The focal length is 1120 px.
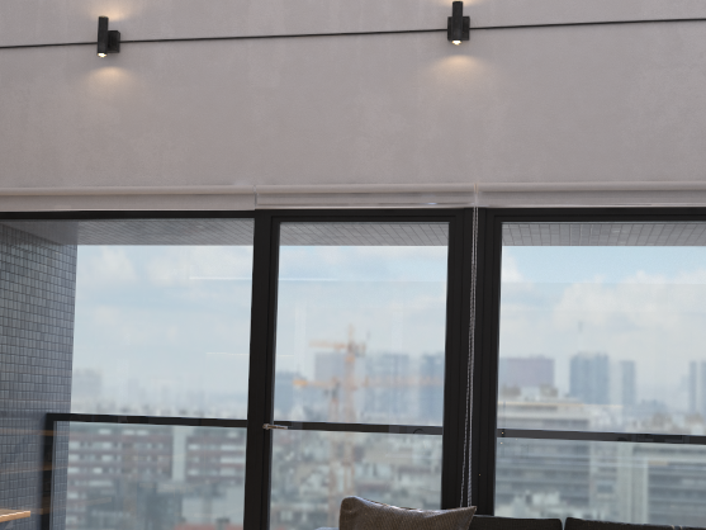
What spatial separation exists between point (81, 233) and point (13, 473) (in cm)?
125

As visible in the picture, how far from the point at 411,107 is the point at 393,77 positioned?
165mm

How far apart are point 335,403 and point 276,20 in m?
1.85

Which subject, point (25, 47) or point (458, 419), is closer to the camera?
point (458, 419)

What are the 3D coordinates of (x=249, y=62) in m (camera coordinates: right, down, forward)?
(-0.50, -0.97, 5.50)

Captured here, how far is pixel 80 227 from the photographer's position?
221 inches

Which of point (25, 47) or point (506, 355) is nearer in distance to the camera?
point (506, 355)

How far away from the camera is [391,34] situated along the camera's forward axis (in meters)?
5.38

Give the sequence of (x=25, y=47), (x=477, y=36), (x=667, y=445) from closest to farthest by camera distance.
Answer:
1. (x=667, y=445)
2. (x=477, y=36)
3. (x=25, y=47)

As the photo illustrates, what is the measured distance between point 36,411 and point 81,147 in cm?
133

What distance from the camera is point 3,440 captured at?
18.2ft

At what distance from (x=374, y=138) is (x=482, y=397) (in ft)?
4.28

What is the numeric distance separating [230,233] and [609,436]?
79.7 inches

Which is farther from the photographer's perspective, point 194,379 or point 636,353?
point 194,379

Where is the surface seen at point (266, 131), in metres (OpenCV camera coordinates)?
(-0.41, -0.63, 5.44)

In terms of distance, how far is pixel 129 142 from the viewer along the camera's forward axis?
5557 millimetres

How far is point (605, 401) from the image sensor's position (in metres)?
5.06

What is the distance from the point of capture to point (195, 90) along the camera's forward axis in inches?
218

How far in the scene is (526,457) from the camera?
200 inches

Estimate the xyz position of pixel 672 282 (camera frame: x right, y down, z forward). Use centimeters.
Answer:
(143, 8, 508)

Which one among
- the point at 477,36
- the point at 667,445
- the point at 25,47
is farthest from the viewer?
the point at 25,47

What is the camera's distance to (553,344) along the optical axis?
16.8 ft

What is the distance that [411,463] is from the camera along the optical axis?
17.0 ft
